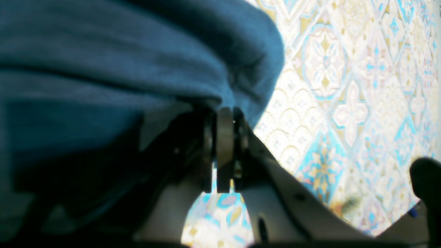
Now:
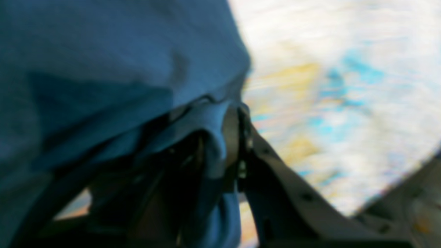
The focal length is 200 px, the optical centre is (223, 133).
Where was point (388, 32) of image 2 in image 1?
[375, 121]
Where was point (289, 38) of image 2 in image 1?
[304, 130]
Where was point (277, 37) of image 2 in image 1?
[296, 131]
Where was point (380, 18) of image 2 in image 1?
[368, 112]
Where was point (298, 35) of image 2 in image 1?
[310, 128]
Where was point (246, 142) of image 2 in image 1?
on the gripper
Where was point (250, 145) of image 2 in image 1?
on the gripper
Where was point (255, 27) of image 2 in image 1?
[283, 126]
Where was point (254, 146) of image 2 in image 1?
on the gripper
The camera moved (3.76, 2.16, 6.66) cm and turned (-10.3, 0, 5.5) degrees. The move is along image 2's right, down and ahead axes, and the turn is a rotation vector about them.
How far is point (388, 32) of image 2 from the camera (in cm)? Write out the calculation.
Match in image 1: (375, 121)
Lens distortion: small
With the camera's turn undone = (375, 121) rotated by (10.3, 0, -5.5) degrees = (377, 69)
Parallax in y = 69 − 32 = 37 px
Pixels from centre = 69 − 133 = -64 px
Depth = (focal length × move down − pixels from centre × move ahead) / parallax = (200 × 2.16 − (-64) × 6.66) / 37 = (432 − (-426.24)) / 37 = 858.24 / 37 = 23.2 cm
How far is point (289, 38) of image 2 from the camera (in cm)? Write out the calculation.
Match in image 1: (304, 130)
Lens distortion: small
With the camera's turn undone = (304, 130) rotated by (10.3, 0, -5.5) degrees = (303, 86)
Parallax in y = 86 − 38 = 48 px
Pixels from centre = 86 − 133 = -47 px
Depth = (focal length × move down − pixels from centre × move ahead) / parallax = (200 × 2.16 − (-47) × 6.66) / 48 = (432 − (-313.02)) / 48 = 745.02 / 48 = 15.5 cm
